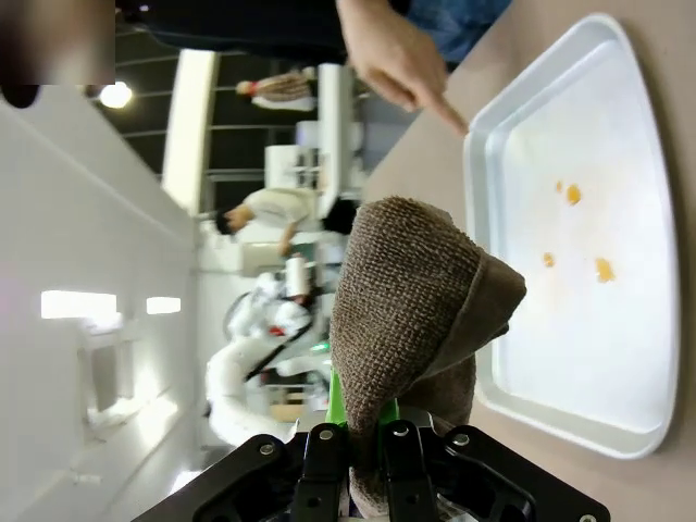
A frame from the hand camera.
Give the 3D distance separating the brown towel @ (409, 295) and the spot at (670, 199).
0.219 m
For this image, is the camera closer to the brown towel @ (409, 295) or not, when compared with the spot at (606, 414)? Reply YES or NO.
YES
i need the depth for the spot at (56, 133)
2.028 m
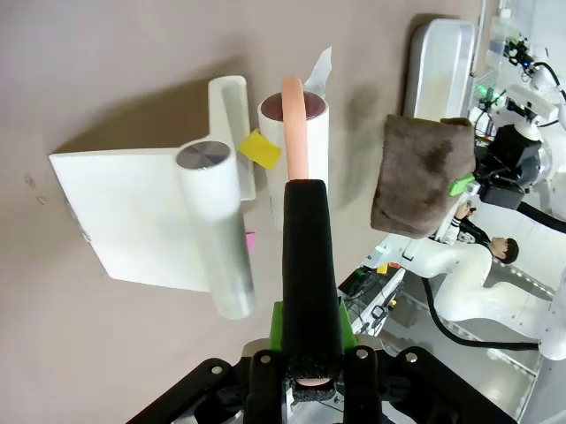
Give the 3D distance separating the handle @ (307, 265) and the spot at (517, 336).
3.912 m
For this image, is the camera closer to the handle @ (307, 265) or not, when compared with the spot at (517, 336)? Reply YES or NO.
YES
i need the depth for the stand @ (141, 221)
0.163 m
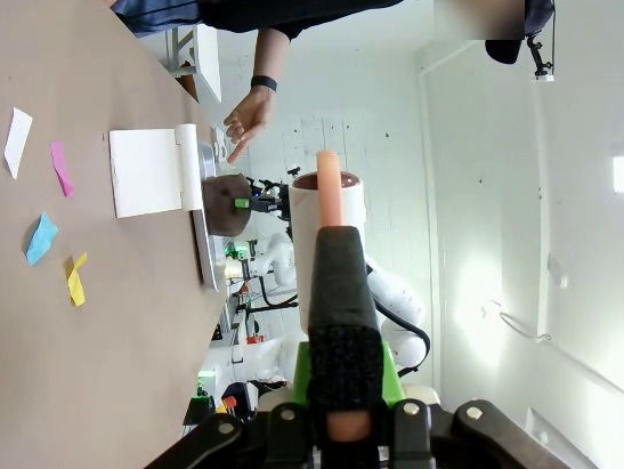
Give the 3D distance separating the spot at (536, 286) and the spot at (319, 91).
2.668 m
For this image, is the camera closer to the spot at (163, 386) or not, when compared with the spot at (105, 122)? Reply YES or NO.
NO
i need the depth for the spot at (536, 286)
2.418 m
